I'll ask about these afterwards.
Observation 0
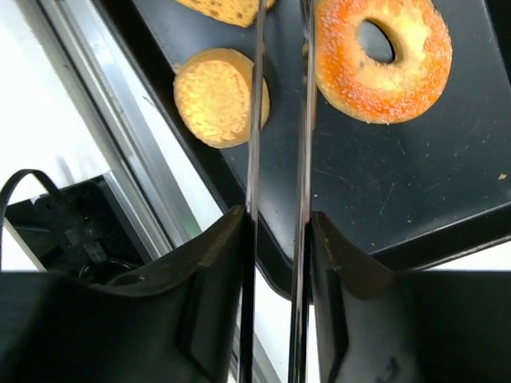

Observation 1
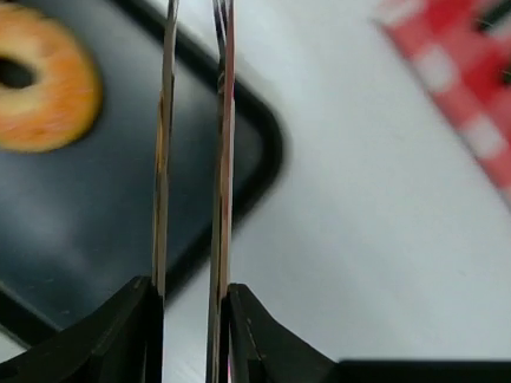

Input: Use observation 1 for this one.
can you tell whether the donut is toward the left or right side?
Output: Left.
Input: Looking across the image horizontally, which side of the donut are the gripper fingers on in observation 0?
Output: Left.
